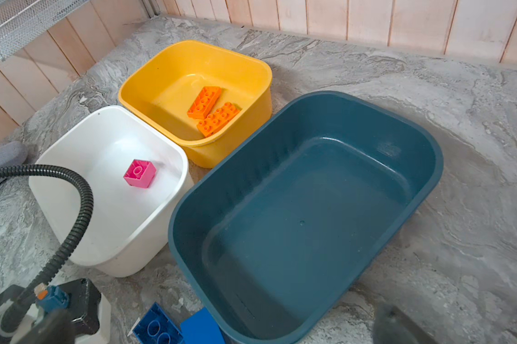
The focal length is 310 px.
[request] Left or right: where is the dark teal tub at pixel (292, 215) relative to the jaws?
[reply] right
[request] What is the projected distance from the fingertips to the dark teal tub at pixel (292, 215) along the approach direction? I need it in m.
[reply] 0.208
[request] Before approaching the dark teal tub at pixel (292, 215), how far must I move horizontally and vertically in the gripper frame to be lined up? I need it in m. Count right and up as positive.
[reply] [0.085, -0.124]
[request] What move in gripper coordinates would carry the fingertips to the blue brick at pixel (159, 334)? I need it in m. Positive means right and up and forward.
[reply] [-0.053, -0.186, 0.122]
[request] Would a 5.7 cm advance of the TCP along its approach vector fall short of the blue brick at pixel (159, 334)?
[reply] yes
